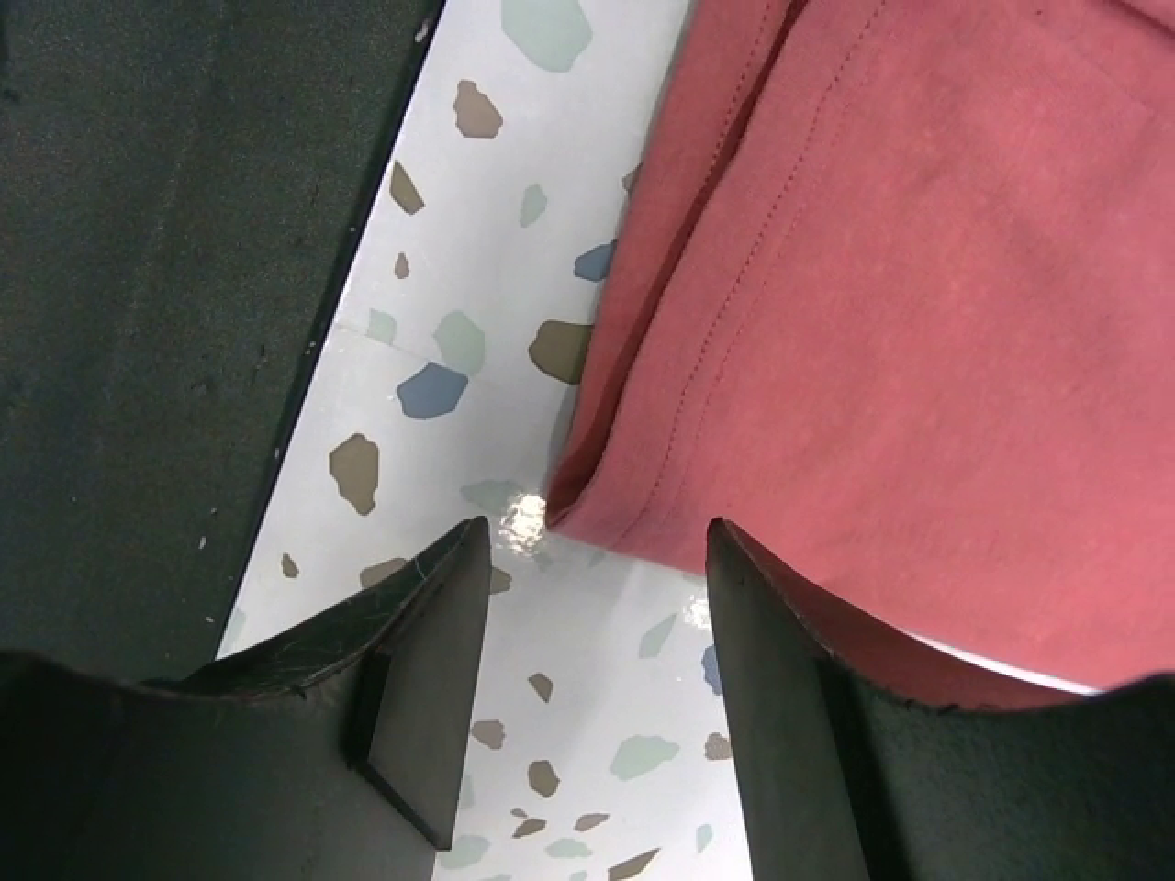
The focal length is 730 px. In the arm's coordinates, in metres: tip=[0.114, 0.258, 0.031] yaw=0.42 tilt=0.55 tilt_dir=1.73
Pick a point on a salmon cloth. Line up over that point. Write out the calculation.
Salmon cloth: pixel (884, 344)
Spot straight below the gripper: (582, 496)
Gap right in the image ≈ 0.073 m
Gap up in the image ≈ 0.033 m
Image right, in the arm's axes = (cos(yaw), sin(yaw)) = (cos(0.42), sin(0.42)) = (0.913, 0.408)
Image up, in the arm's axes = (-sin(yaw), cos(yaw)) = (-0.408, 0.913)
Move = gap right · image right + gap up · image up = 0.073 · (0.913, 0.408) + 0.033 · (-0.408, 0.913) = (0.053, 0.060) m
Goal = tip + move = (0.114, 0.258) + (0.053, 0.060) = (0.167, 0.318) m
Distance to move = √(0.053² + 0.060²) = 0.080 m
Lined up before the move (within 0.02 m)? 0.080 ≥ 0.02, so no
